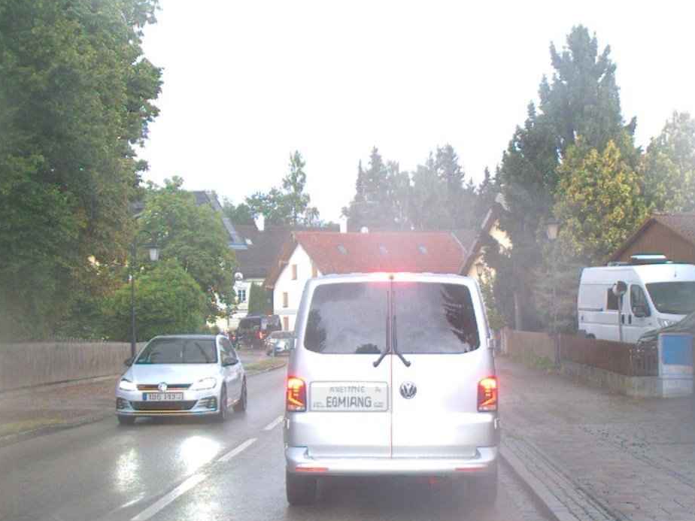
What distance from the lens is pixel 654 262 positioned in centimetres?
3025

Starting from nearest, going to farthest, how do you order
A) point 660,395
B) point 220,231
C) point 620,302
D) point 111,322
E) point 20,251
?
point 660,395, point 20,251, point 620,302, point 111,322, point 220,231

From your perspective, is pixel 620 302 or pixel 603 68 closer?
pixel 620 302

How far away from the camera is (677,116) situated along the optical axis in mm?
39150

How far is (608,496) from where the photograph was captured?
10192 mm

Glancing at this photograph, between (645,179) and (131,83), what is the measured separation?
16231mm

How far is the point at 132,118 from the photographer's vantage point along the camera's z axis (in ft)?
122

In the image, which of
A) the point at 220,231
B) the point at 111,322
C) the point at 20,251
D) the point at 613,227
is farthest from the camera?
the point at 220,231

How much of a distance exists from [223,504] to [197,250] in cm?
5294

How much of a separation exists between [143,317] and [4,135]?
31552 millimetres

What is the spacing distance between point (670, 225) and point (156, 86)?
50.1 feet

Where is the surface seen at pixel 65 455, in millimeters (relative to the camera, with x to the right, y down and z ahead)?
(-3483, 2299, 14985)

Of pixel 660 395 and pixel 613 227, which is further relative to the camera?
pixel 613 227

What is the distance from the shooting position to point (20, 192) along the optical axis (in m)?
26.2

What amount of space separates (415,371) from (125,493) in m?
3.29

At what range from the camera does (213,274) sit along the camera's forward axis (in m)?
62.9

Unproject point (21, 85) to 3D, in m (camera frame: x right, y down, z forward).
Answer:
(-6.46, -3.31, 24.48)

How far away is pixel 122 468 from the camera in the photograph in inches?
533

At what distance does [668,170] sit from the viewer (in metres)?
38.1

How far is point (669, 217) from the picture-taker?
33.0 metres

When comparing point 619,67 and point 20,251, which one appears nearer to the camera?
point 20,251

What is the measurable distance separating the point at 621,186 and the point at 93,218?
16.3m

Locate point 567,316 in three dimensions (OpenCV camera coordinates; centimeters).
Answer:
(658, 160, 3609)
